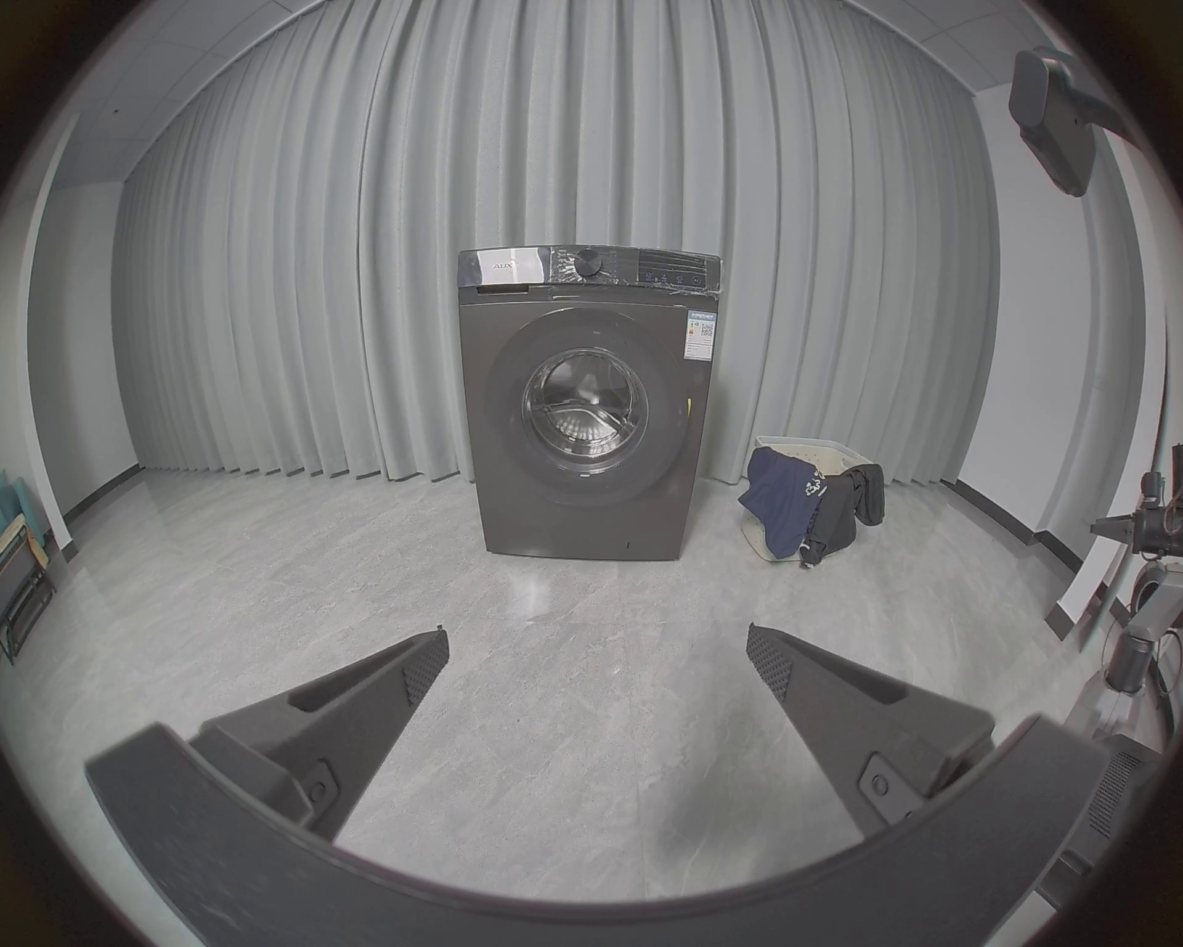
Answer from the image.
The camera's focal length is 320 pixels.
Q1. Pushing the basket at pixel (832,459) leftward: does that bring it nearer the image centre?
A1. yes

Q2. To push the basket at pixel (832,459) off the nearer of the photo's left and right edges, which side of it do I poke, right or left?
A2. left

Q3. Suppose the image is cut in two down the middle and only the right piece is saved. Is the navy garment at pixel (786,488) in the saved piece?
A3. yes

